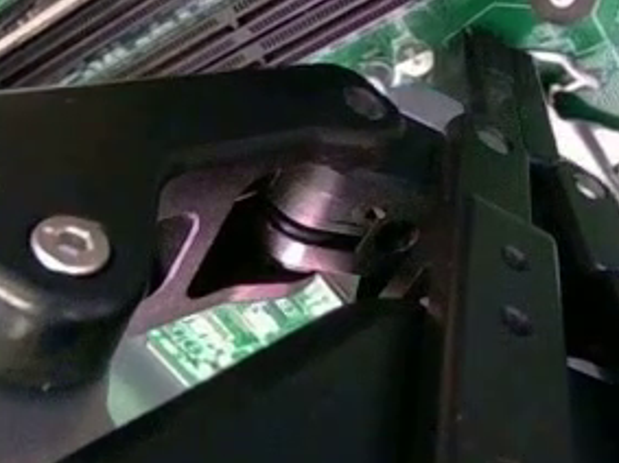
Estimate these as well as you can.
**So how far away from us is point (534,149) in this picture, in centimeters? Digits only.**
12.6

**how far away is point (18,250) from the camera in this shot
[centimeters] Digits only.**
7.4

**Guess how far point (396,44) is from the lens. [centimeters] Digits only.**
15.6

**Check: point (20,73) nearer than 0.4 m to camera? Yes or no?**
yes

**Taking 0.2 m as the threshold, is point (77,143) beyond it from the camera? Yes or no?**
no

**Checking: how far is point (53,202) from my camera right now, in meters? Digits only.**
0.080

